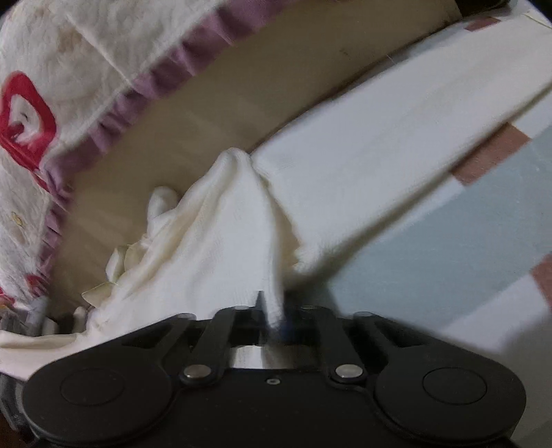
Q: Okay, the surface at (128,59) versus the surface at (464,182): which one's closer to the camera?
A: the surface at (464,182)
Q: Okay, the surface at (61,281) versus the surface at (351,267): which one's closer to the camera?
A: the surface at (351,267)
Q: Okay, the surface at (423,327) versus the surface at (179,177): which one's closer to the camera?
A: the surface at (423,327)
